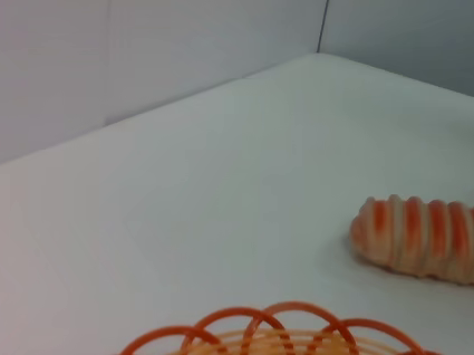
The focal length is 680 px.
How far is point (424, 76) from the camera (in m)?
0.871
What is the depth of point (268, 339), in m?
0.314
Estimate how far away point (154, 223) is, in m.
0.448
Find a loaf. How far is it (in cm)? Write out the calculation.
Position in the image: (465, 242)
Endpoints: (457, 283), (467, 207)
Size in pixels = √((467 - 457)² + (283 - 207)²) = 77 px
Real size ≈ 5.1 cm
Depth = focal length × real size / size in pixels = 680 × 5.1 / 77 = 45.0 cm
